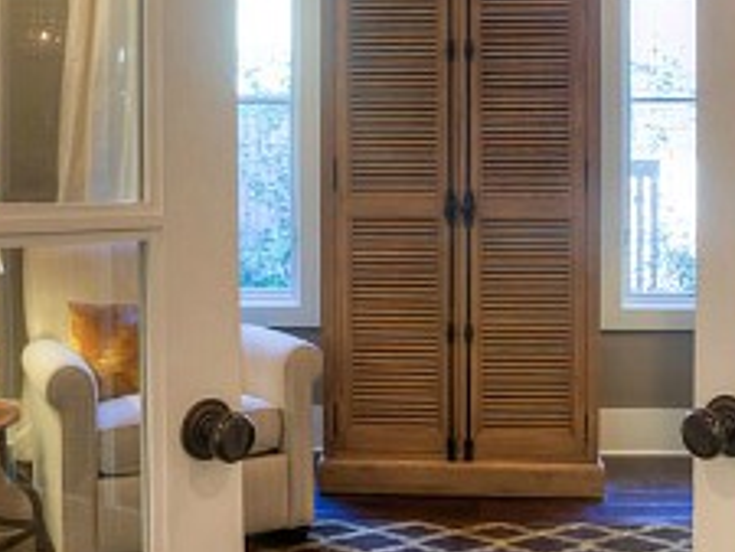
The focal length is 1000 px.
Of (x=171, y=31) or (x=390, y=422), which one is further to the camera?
(x=390, y=422)

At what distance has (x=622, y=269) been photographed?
464cm

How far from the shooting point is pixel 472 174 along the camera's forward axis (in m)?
3.85

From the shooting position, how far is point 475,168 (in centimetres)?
385

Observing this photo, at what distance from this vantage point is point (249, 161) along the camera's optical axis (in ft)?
15.8

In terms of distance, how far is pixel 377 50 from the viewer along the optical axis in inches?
151

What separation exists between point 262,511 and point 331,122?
1474 mm

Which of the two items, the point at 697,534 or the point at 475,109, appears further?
the point at 475,109

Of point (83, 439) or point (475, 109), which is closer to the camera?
point (83, 439)

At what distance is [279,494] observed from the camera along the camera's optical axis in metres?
3.44

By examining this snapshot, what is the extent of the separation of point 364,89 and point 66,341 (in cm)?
299

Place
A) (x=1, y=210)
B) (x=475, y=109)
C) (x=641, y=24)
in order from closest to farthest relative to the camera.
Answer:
(x=1, y=210) < (x=475, y=109) < (x=641, y=24)

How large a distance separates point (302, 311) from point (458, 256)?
1128mm

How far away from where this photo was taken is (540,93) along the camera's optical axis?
3783 mm

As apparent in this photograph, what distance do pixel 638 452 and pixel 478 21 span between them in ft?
6.93

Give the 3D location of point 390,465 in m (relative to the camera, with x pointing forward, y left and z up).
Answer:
(3.96, -0.10, -0.73)

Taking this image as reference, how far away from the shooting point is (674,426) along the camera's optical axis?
14.9ft

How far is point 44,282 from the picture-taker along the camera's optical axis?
37.7 inches

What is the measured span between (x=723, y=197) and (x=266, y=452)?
2629 millimetres

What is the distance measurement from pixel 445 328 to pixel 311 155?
1.25 metres

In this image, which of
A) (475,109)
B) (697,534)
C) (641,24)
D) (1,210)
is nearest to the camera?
(1,210)

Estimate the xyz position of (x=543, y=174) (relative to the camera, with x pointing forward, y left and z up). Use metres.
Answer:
(3.82, -0.69, 0.40)

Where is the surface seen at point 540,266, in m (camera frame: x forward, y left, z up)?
(3.86, -0.68, 0.05)
